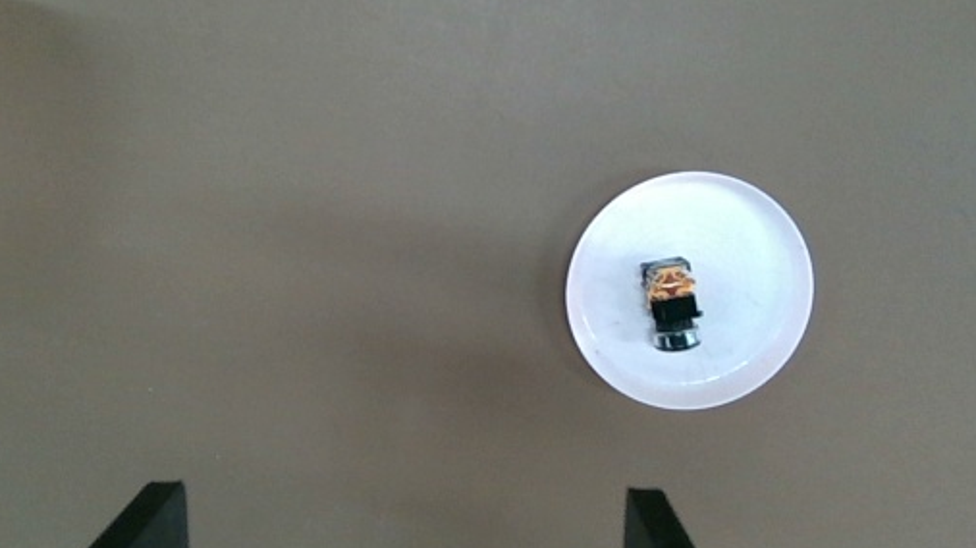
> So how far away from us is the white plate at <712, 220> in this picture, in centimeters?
Approximately 56.8 centimeters.
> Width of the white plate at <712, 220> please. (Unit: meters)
I'd estimate 0.184 meters.
